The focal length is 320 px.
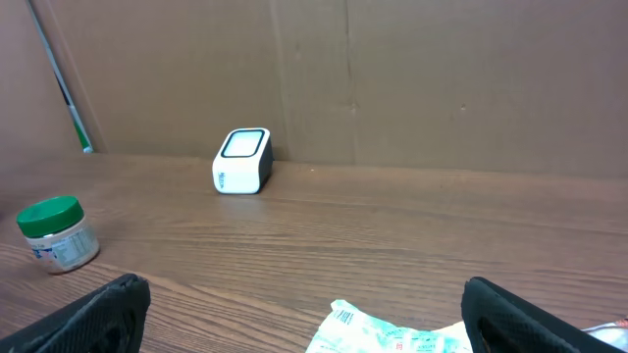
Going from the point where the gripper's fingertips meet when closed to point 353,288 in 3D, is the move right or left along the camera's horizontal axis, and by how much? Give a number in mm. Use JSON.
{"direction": "right", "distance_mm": 47}

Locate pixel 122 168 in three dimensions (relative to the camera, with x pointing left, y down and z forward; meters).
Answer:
(0.465, -0.017, 0.779)

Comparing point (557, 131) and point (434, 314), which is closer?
point (434, 314)

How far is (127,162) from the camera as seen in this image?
32.43 inches

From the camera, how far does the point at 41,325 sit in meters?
0.062

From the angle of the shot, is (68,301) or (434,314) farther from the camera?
(68,301)

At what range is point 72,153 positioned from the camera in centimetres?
94.3

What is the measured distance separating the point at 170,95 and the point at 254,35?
28.2cm

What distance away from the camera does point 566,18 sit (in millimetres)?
447

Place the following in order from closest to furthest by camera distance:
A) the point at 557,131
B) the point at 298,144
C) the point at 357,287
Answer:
the point at 357,287
the point at 557,131
the point at 298,144

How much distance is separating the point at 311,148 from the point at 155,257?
1.208ft

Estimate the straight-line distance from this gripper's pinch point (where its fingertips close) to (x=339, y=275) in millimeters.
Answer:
289

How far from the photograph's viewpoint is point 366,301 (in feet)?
1.081

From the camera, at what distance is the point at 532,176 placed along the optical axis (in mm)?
536

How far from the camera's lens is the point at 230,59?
0.664 metres

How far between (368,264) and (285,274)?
10.0cm

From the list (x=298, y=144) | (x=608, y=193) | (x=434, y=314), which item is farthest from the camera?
(x=298, y=144)

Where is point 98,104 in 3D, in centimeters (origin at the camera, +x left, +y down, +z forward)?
(58.6, -19.4, 87.1)

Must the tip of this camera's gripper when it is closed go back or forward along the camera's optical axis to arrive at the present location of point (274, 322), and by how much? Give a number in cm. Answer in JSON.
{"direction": "forward", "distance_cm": 22.3}

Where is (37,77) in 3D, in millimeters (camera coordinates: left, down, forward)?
(779, -277, 900)

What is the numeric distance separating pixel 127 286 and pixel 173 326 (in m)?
0.287

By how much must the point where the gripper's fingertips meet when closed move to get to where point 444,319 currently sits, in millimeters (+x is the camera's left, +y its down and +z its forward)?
(-126, 102, 206)

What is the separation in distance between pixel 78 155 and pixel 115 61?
0.333 m

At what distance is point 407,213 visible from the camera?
47.3cm

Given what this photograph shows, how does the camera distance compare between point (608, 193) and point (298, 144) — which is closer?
point (608, 193)

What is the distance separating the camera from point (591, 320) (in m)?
0.285

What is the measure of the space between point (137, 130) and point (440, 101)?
75.7 centimetres
